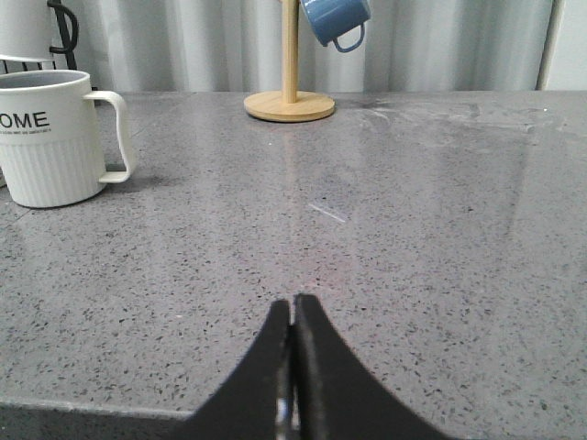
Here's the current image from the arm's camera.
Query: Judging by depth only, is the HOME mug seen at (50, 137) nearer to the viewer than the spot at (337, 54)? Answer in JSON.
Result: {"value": true}
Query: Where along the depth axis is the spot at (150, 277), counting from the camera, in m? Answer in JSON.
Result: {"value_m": 0.269}
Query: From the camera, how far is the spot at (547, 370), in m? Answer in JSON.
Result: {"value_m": 0.199}
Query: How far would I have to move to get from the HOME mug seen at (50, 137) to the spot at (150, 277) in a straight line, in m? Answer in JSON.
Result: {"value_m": 0.145}
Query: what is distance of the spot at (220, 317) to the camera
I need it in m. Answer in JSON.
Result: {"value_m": 0.235}
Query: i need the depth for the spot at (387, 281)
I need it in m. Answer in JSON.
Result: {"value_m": 0.260}
